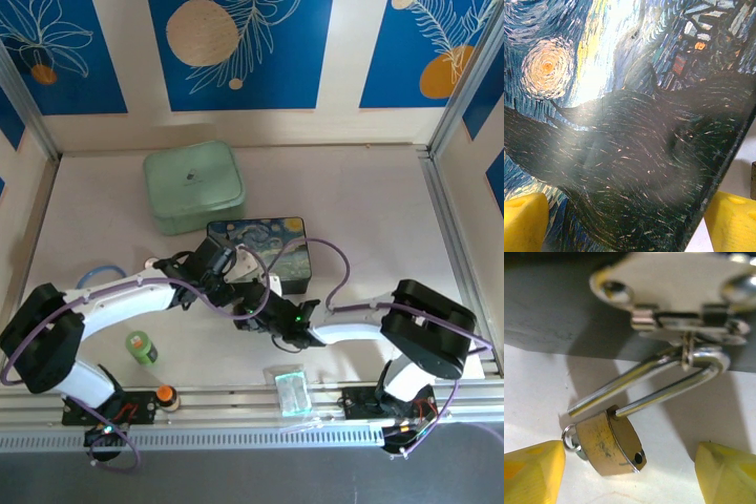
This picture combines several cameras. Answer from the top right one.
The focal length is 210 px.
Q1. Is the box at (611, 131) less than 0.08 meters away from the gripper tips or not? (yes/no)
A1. Yes

